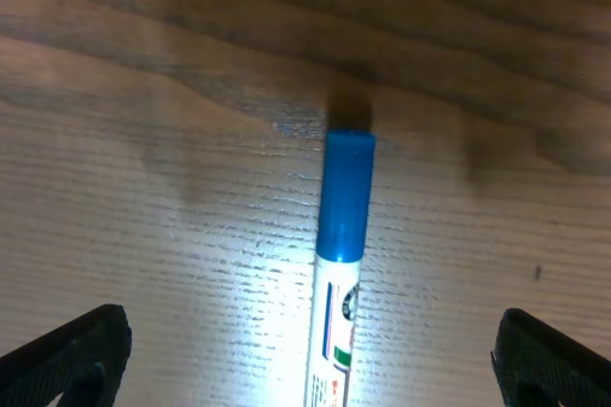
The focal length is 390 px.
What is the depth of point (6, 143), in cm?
12.5
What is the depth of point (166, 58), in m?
0.116
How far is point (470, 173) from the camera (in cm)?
12.3
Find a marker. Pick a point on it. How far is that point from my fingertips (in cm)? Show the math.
Where the fingertips would meet: at (302, 329), depth ≈ 9.5 cm
Marker: at (348, 163), depth ≈ 11.0 cm
Ahead = object depth − fingertip depth = 11.0 − 9.5 = 1.5 cm
Right of the fingertips ≈ 1.3 cm
Down from the fingertips ≈ -4.1 cm
Distance = √(ahead² + right² + down²) = √(1.5² + 1.3² + (-4.1)²) = 4.6 cm
